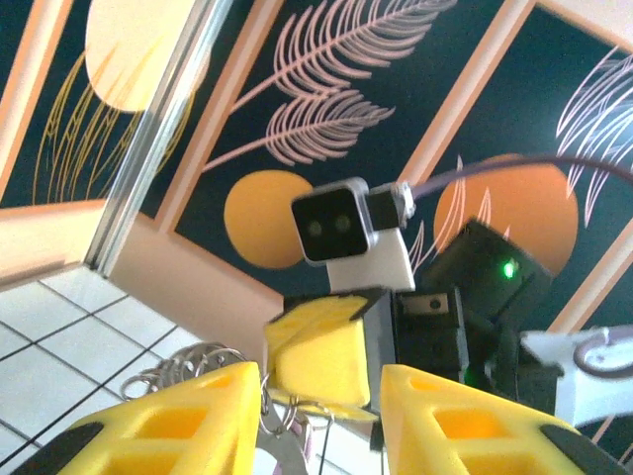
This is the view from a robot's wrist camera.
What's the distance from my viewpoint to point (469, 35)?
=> 602 millimetres.
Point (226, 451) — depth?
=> 64 millimetres.
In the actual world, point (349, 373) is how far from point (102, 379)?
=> 453 millimetres.
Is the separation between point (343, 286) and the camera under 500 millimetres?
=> Yes.
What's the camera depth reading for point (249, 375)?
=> 84 millimetres.
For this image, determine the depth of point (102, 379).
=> 485 millimetres.
